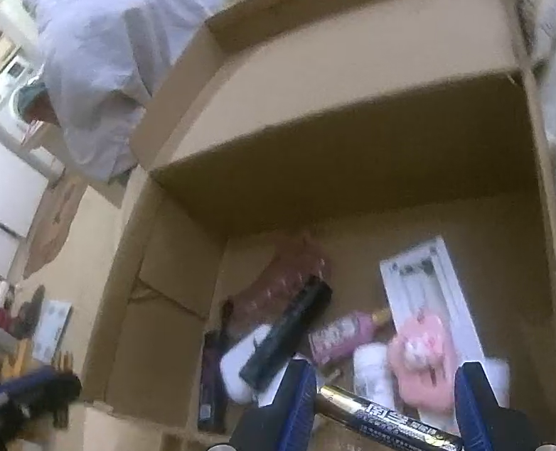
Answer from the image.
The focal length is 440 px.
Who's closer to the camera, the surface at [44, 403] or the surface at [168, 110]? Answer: Looks like the surface at [44, 403].
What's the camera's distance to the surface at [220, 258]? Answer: Its depth is about 39 cm.
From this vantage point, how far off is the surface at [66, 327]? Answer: 156 cm or so.
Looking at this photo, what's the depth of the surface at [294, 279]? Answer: Depth: 32 cm.
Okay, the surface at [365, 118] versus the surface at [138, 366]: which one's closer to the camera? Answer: The surface at [365, 118] is nearer the lens.
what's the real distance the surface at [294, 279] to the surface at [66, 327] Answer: I'd say 155 cm.
